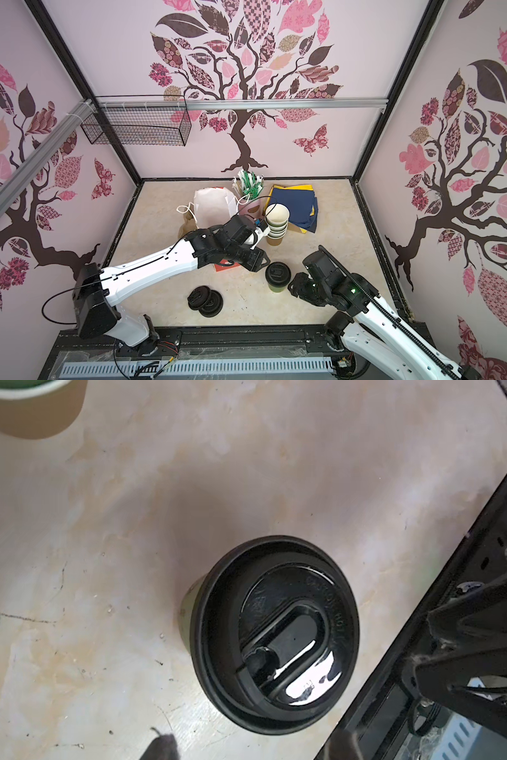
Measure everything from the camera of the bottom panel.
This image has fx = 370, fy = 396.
Q: Let's figure out how wide the lidded cup @ (273, 634) is.
[A] 8.4 cm [B] 16.7 cm [C] 4.2 cm [D] 33.2 cm
A: A
Q: How far away from the viewer does the lidded cup @ (273, 634) sit?
[A] 43.3 cm [B] 26.6 cm [C] 16.4 cm
A: C
